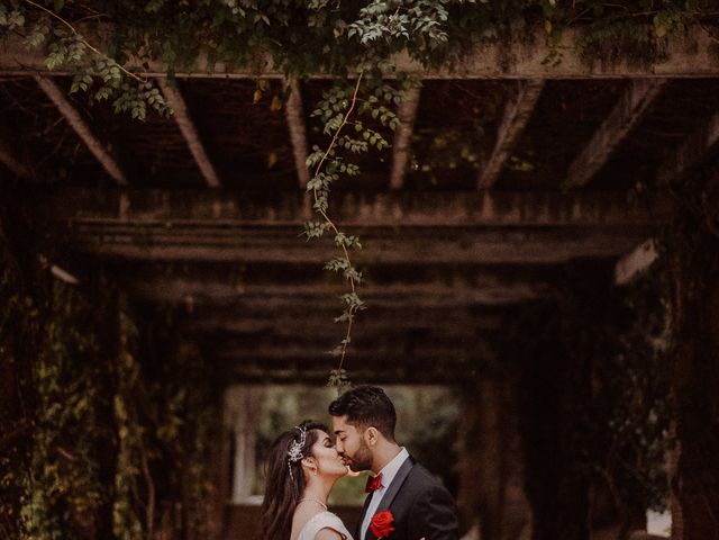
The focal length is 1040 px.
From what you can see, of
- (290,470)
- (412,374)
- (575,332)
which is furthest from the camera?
(412,374)

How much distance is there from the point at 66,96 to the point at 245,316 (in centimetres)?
666

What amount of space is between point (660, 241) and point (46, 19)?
13.9ft

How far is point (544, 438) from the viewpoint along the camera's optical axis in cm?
1027

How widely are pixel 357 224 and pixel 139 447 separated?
3.90 metres

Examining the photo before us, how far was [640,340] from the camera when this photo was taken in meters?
8.29

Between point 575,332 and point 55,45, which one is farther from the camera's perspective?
point 575,332

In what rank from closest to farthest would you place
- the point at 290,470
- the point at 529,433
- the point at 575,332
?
the point at 290,470
the point at 575,332
the point at 529,433

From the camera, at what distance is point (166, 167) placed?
22.2 feet

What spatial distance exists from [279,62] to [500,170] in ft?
7.68

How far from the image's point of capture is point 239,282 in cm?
895

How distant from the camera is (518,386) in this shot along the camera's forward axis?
11.5 m

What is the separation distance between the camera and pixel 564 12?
432 cm

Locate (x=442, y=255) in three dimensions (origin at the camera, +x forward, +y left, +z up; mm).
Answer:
(7906, -630, 107)

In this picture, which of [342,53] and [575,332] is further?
[575,332]

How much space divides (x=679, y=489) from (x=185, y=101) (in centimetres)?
362

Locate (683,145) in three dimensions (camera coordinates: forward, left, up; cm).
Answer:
(591, -185, 71)

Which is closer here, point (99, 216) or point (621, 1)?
point (621, 1)

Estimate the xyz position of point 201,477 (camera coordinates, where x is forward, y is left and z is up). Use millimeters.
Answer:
(13539, 2061, -2707)

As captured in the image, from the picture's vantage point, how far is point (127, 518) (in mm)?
9016

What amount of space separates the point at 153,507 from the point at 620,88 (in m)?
6.48

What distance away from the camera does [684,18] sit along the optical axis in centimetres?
411

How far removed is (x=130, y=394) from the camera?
368 inches
